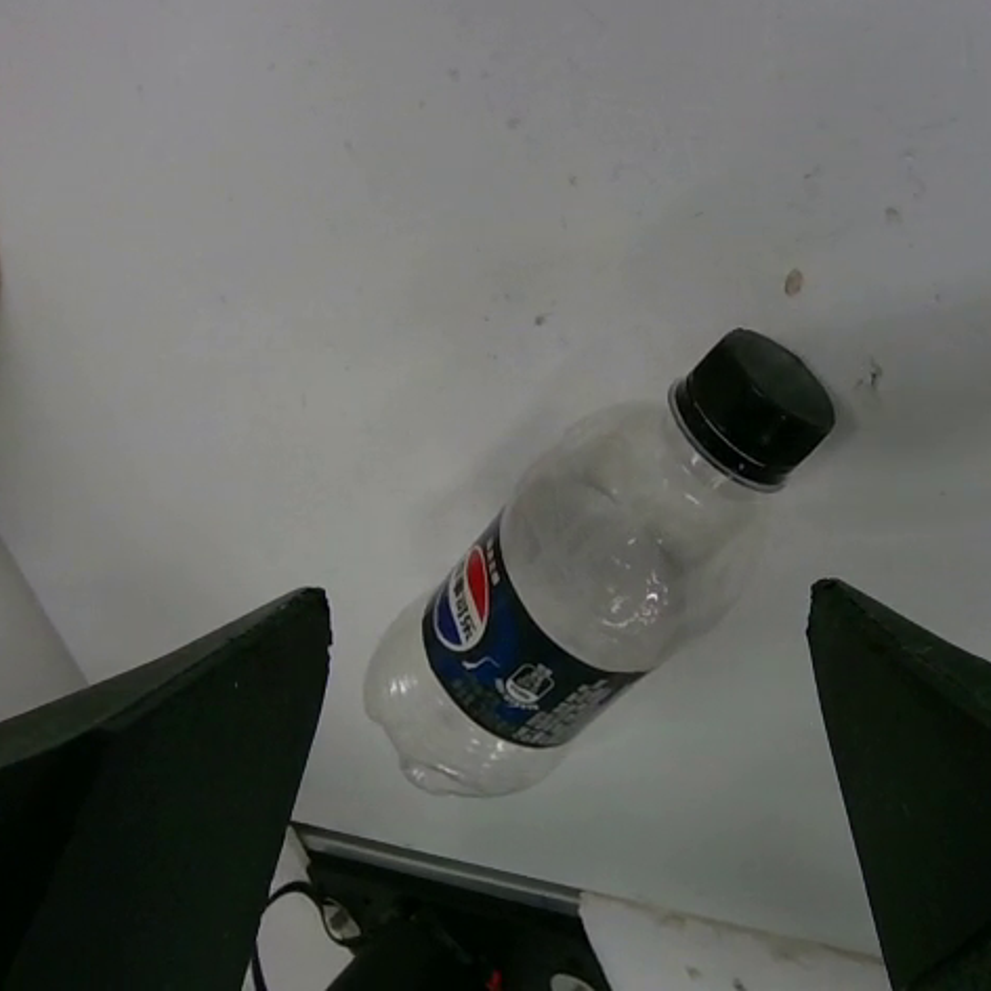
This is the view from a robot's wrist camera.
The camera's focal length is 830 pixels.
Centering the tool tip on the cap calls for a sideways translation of 3 cm to the right.
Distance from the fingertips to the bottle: 3 cm.
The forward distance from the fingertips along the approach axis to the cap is 3 cm.
